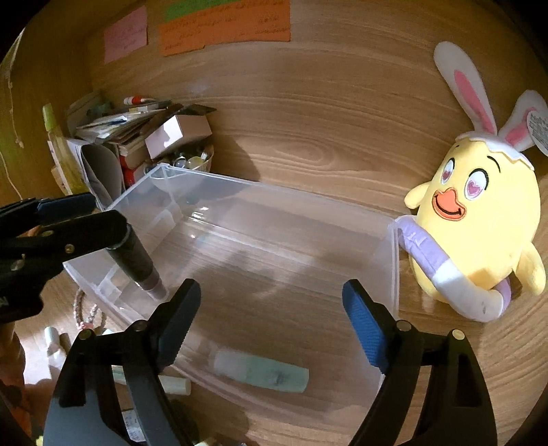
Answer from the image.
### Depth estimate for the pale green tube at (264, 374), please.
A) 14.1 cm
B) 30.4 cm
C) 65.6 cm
A

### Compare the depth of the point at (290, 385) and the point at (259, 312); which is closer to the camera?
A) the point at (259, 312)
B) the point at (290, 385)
B

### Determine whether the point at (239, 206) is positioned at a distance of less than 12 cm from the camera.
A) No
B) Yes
A

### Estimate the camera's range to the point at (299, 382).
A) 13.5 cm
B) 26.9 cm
A

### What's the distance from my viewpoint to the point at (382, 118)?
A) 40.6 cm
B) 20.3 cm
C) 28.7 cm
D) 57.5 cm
B

